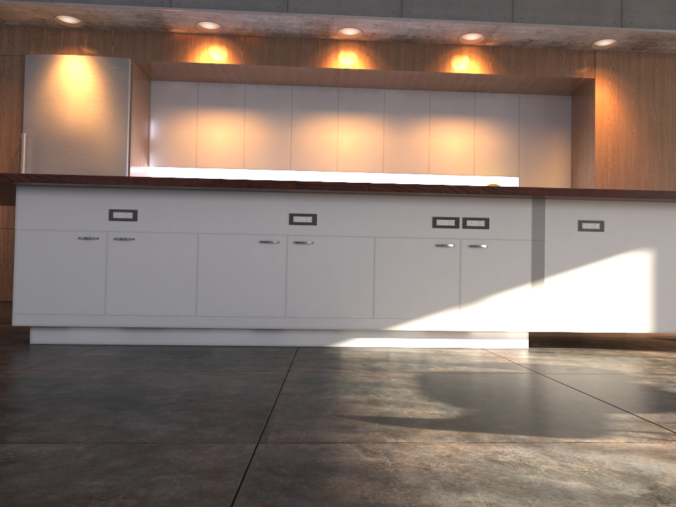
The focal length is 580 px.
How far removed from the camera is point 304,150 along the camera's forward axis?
6122 millimetres

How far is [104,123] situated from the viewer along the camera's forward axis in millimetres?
5405

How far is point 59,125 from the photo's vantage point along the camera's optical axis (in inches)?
211

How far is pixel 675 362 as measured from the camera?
9.91 feet

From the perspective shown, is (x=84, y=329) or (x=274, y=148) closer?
(x=84, y=329)

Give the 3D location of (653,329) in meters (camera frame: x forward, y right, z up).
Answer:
(3.57, 1.78, -0.39)

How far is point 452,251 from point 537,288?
1.84ft

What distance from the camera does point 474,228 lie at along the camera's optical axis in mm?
3509

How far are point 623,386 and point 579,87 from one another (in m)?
4.59

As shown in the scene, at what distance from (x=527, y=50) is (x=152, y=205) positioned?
408cm

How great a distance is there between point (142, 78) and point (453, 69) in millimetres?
3065

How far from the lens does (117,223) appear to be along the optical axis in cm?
338

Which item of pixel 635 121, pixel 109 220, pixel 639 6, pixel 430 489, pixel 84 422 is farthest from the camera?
pixel 635 121

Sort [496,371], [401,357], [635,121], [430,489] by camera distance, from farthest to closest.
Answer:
1. [635,121]
2. [401,357]
3. [496,371]
4. [430,489]

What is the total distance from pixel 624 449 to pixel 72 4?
5.44 metres

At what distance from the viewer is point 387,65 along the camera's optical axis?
565 cm

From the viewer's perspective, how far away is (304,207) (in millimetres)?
3451

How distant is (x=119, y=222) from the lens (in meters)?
3.38

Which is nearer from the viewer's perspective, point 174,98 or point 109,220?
point 109,220

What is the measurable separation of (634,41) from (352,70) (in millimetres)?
2682

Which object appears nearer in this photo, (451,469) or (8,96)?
(451,469)

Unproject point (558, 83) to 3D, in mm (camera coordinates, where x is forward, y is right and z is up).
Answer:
(5941, 1989, 1858)

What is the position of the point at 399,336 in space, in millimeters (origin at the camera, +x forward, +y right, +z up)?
(3527, 223, -423)
